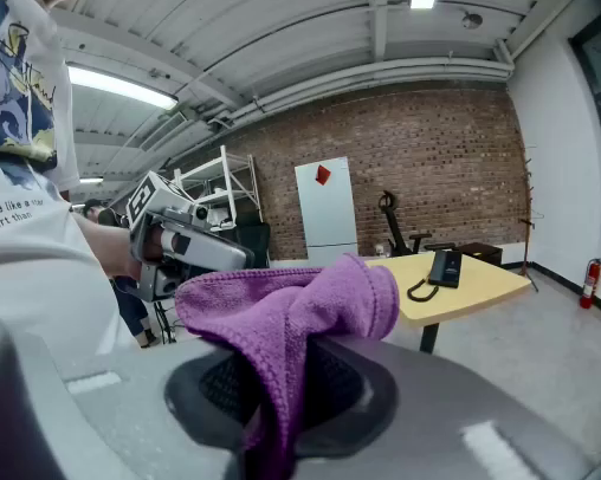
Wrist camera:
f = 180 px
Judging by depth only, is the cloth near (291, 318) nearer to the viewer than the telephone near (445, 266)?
Yep.

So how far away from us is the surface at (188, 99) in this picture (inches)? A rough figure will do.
69 inches.

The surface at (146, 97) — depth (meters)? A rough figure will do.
1.07 meters.

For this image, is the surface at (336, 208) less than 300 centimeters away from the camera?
Yep.

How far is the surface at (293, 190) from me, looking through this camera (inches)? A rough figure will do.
93 inches.

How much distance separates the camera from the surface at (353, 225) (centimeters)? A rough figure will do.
166 centimeters.

